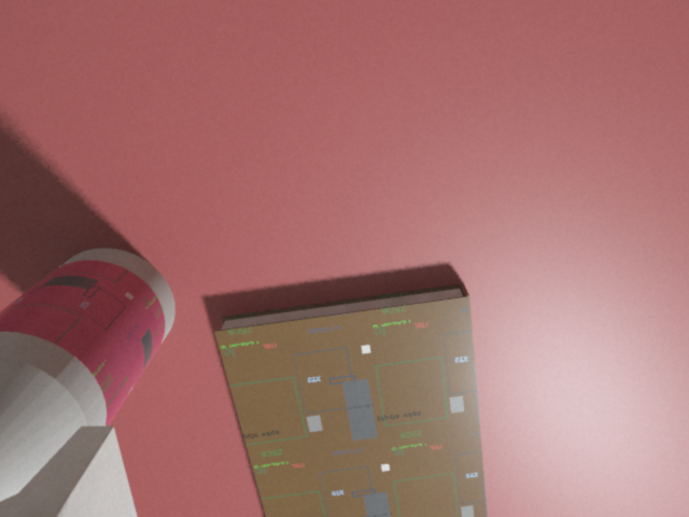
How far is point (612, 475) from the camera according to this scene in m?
0.31

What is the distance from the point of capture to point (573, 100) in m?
0.23

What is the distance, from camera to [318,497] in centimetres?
29.5

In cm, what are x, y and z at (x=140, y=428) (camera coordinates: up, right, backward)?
(-8.9, -10.7, -29.8)

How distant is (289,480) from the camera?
11.45 inches

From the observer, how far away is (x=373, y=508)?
29.7 cm

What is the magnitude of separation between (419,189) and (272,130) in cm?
6.9

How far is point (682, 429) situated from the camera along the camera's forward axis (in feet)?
0.96

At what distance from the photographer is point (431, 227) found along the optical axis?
0.25 metres

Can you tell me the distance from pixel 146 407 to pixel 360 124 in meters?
0.18

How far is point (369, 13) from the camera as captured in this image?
221mm

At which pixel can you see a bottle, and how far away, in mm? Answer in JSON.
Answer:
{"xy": [38, 377], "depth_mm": 176}

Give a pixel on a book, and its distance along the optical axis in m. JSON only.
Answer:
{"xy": [361, 405], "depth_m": 0.273}

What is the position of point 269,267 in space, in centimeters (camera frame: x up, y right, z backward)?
(-0.4, -3.5, -26.3)

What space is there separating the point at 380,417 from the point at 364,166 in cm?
12.5

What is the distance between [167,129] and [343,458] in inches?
7.12
